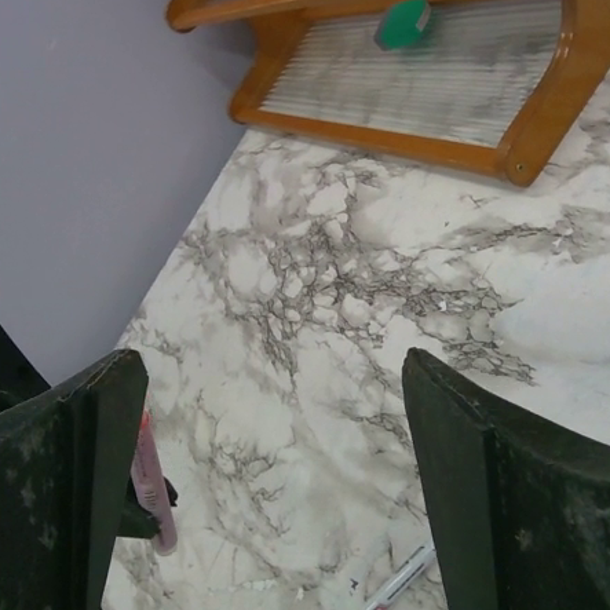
1. Towing the pink pen at (148, 479) and the silver pen at (423, 556) away from the lens together, is the pink pen at (148, 479) the trailing one?
Yes
2. Would a camera move just long enough to touch the pink pen at (148, 479) be too short to touch the silver pen at (423, 556)?
Yes
3. If the silver pen at (423, 556) and the pink pen at (148, 479) traded places, would the silver pen at (423, 556) then be on the right or left of the pink pen at (148, 479) in the photo?
Left
4. After rotating the photo 90 degrees clockwise, is the silver pen at (423, 556) lower or higher than the pink pen at (148, 479)?
Lower
